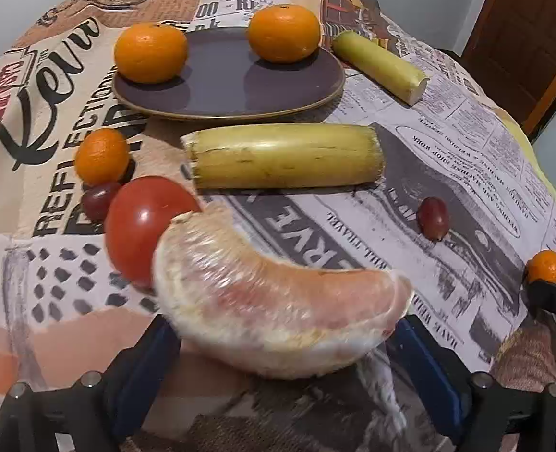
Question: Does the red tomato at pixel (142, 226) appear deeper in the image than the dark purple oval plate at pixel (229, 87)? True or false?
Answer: False

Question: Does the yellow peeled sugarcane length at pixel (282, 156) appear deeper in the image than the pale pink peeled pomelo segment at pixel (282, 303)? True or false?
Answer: True

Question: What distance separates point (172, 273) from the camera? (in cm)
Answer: 9.2 centimeters

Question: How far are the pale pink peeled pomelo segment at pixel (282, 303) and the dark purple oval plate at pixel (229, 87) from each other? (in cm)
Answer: 19.2 centimeters

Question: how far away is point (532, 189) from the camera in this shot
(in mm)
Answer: 193 millimeters

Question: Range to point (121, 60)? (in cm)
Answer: 18.2 centimeters

